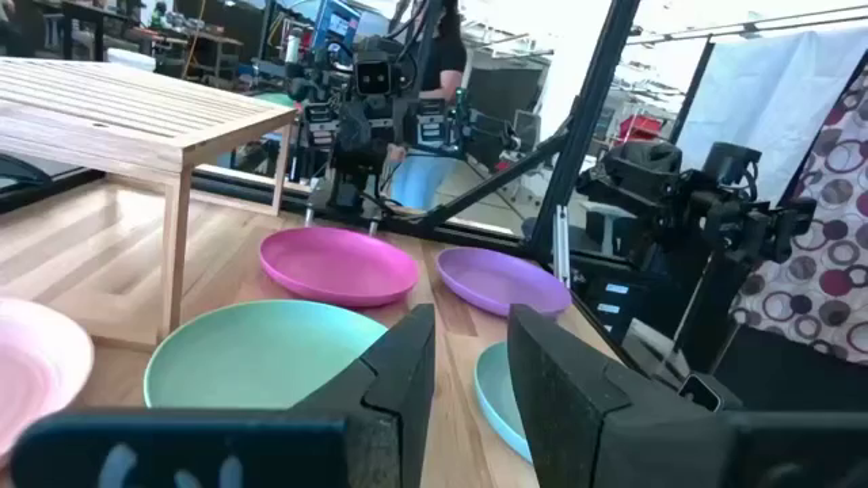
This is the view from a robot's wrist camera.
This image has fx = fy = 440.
Camera view: the mint green plate at x=258, y=351 left or right of the gripper? left
In the wrist cam view, is the mint green plate at x=258, y=351 up or down from where the gripper points, and by how much in mm? 157 down
